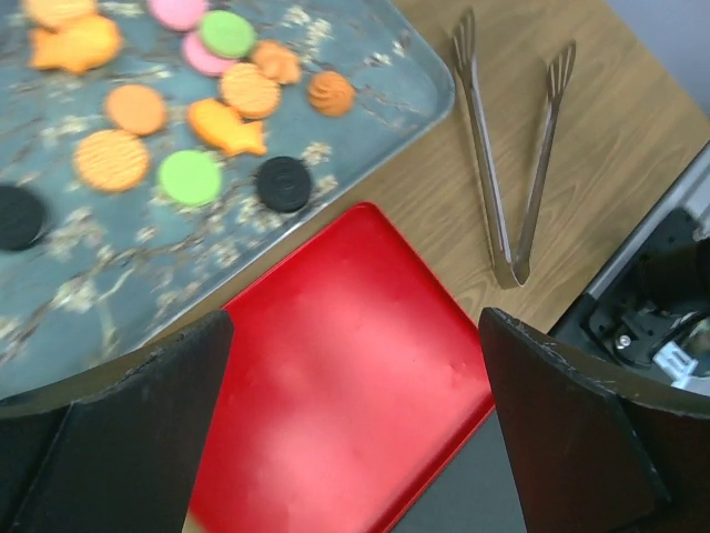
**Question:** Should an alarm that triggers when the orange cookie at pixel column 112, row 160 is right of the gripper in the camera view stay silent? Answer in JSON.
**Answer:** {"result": "yes"}

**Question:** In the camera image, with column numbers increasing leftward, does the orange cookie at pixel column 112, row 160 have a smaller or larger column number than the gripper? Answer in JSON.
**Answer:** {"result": "larger"}

